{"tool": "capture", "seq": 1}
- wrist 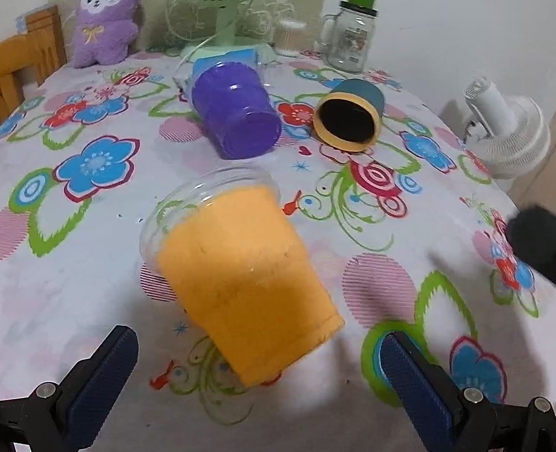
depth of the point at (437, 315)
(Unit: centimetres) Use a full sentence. Measured from the camera, the point at (437, 315) is 17.5 cm away.
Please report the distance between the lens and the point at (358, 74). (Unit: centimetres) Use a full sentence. Judging by eye, the point at (358, 74) is 51.1 cm from the camera.
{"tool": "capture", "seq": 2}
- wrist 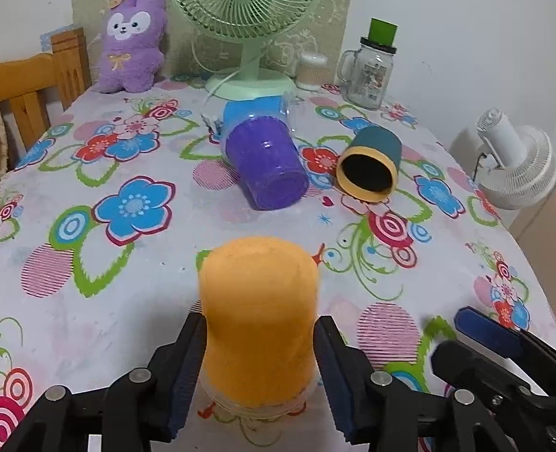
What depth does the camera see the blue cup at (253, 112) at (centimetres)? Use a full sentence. The distance between the lens and the blue cup at (253, 112) is 27.9 cm.
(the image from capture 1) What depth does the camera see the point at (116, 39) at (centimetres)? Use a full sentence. Looking through the camera, the point at (116, 39) is about 39.0 cm away.
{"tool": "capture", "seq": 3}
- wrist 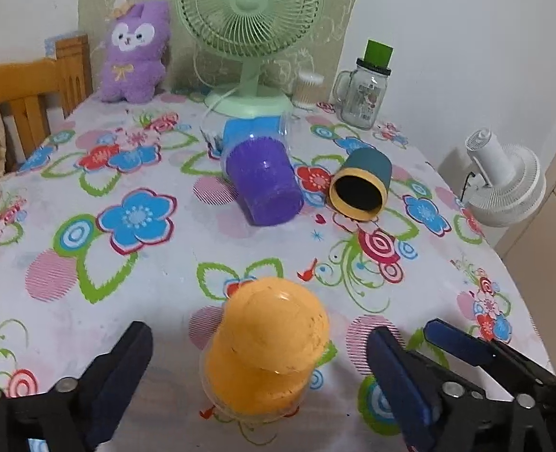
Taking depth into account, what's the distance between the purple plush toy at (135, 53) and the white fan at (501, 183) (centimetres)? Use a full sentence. The purple plush toy at (135, 53) and the white fan at (501, 183) sit about 95.0 cm from each other.
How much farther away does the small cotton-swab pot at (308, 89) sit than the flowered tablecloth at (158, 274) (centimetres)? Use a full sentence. With the flowered tablecloth at (158, 274) set to zero depth, the small cotton-swab pot at (308, 89) sits at 33.5 cm.
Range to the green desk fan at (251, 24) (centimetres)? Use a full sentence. Looking through the camera, the green desk fan at (251, 24) is about 35.2 cm away.
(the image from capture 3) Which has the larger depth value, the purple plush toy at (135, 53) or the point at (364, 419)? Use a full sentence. Of the pair the purple plush toy at (135, 53) and the point at (364, 419), the one farther out is the purple plush toy at (135, 53).
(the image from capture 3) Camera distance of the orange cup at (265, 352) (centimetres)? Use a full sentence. The z-distance from the camera to the orange cup at (265, 352) is 12.2 cm.
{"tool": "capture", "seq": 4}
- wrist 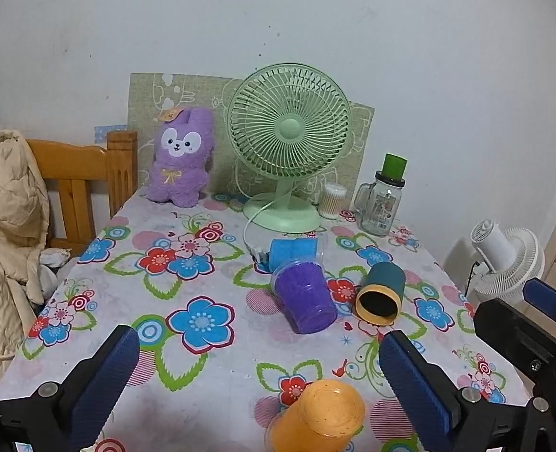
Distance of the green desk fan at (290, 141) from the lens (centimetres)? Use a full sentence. The green desk fan at (290, 141) sits 48.1 cm from the camera.
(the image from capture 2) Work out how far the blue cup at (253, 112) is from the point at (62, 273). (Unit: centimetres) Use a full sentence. The distance separating the blue cup at (253, 112) and the point at (62, 273) is roughly 23.4 cm.
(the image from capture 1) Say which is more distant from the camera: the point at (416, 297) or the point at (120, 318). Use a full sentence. Between the point at (416, 297) and the point at (120, 318), the more distant from the lens is the point at (416, 297).
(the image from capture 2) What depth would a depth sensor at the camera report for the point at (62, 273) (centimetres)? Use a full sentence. Looking through the camera, the point at (62, 273) is about 19.6 cm away.
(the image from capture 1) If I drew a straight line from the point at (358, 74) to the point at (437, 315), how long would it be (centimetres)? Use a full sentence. Between the point at (358, 74) and the point at (437, 315), the distance is 49.5 cm.
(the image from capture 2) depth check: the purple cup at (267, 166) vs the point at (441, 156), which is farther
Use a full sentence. As for the purple cup at (267, 166) and the point at (441, 156), the farther away is the point at (441, 156).
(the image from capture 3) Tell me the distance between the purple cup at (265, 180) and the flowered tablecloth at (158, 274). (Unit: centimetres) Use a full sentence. The direct distance between the purple cup at (265, 180) and the flowered tablecloth at (158, 274) works out to 12.9 cm.
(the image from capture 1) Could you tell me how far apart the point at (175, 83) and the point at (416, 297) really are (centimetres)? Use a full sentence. The actual distance between the point at (175, 83) and the point at (416, 297) is close to 38.8 cm.
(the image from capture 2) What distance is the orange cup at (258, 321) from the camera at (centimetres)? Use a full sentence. Measured from the camera, the orange cup at (258, 321) is 11.3 cm away.
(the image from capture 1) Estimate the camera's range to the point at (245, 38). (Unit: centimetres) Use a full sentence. From where the picture was taken, the point at (245, 38) is about 50.1 cm away.
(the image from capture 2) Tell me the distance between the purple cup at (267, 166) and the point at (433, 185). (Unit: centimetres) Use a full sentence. The straight-line distance between the purple cup at (267, 166) and the point at (433, 185) is 26.1 cm.
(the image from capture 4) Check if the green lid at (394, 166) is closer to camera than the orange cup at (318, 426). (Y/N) N
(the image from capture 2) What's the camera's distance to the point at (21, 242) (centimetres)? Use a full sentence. The point at (21, 242) lies at roughly 20.7 cm from the camera.
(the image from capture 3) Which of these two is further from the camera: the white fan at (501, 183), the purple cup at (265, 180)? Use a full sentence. Given the white fan at (501, 183) and the purple cup at (265, 180), the farther one from the lens is the white fan.
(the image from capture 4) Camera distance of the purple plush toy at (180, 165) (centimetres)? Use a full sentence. The camera is separated from the purple plush toy at (180, 165) by 59.0 cm.
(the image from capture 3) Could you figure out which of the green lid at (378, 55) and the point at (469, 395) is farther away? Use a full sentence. Of the green lid at (378, 55) and the point at (469, 395), the one with the larger depth is the green lid at (378, 55).
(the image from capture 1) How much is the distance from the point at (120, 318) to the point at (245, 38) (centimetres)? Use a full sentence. The straight-line distance between the point at (120, 318) and the point at (245, 38) is 56.2 cm.
